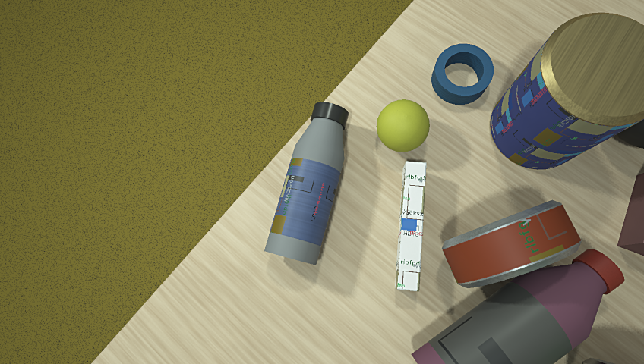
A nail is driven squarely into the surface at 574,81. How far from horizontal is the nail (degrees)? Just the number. 90
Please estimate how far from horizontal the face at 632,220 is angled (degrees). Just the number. 90
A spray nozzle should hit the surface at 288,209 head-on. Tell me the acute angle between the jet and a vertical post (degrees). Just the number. 21
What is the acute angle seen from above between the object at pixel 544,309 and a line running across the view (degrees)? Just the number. 35
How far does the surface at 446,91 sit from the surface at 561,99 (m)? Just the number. 0.113
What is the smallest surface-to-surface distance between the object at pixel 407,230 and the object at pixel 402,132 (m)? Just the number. 0.010
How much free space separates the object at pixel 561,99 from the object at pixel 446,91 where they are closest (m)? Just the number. 0.015
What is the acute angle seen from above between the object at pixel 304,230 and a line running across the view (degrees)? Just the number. 75
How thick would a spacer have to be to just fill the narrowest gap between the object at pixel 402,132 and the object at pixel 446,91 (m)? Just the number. 0.028
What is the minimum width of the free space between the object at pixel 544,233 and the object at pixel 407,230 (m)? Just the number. 0.015
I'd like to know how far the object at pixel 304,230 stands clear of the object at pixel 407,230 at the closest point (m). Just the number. 0.049
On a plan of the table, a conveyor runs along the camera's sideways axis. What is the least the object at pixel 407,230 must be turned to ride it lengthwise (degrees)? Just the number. 84
